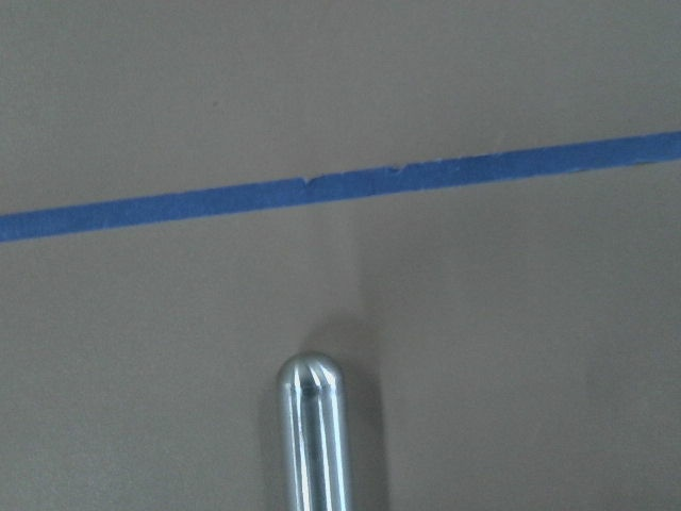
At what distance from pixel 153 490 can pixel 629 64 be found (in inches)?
9.29

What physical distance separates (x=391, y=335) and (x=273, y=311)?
4.4 centimetres

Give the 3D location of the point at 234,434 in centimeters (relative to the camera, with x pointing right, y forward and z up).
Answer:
(-4.1, 19.0, -6.8)

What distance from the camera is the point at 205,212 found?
7.15 inches

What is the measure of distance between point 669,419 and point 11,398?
25.1 centimetres

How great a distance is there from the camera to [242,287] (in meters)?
0.184

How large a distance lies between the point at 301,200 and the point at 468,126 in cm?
6.5

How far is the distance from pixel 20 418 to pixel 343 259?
0.140 metres

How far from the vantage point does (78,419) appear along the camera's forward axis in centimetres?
19.1

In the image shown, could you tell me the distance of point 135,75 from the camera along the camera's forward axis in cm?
17.7

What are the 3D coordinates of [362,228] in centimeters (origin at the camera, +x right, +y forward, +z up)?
(0.8, 18.0, 1.1)

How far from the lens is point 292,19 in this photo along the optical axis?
0.173 metres

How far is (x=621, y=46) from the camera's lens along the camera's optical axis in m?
0.171

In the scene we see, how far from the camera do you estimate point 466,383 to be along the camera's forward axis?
184mm

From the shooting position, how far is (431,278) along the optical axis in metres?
0.181

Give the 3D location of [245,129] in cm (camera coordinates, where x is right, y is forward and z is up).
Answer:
(-3.4, 17.8, 4.6)

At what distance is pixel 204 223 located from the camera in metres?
0.182

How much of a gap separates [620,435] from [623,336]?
3.8 centimetres
